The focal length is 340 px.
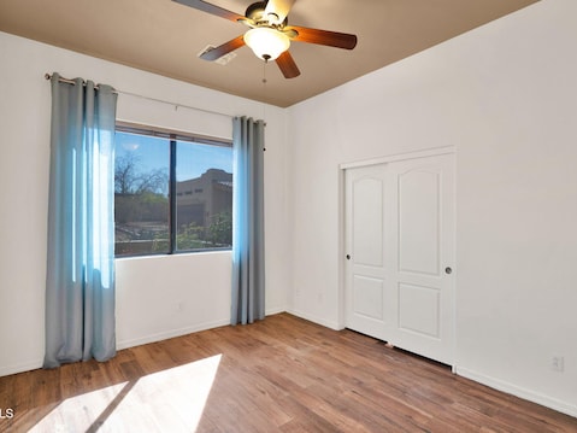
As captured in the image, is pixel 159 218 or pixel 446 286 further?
pixel 159 218

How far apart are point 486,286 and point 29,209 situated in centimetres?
414

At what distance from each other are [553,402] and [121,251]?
14.0 feet

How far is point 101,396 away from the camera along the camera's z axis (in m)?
2.85

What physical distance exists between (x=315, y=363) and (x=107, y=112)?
326 centimetres

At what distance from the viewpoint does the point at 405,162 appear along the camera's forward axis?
3.44 meters

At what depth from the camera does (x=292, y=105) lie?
4.98 metres

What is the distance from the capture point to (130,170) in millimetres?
4039

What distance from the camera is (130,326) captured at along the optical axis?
3.88 metres

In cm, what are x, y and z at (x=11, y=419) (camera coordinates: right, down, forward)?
(-191, 141, 258)

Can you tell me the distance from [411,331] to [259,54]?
2.93m

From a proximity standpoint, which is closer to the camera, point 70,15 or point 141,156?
point 70,15

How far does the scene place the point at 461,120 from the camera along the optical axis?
9.42 ft

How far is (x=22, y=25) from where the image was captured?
312 cm

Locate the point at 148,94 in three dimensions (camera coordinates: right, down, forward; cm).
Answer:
(-154, -137, 397)

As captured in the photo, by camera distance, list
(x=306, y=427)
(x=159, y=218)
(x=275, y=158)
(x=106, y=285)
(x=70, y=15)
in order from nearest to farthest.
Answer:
(x=306, y=427) < (x=70, y=15) < (x=106, y=285) < (x=159, y=218) < (x=275, y=158)

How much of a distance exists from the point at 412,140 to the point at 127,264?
3329mm

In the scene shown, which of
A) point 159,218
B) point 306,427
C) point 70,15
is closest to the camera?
point 306,427

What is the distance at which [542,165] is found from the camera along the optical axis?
235 centimetres

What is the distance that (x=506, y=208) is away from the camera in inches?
101

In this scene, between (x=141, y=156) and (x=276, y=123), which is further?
(x=276, y=123)

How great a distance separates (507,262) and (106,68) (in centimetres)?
429

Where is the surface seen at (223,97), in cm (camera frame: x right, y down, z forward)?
(-82, -156, 451)
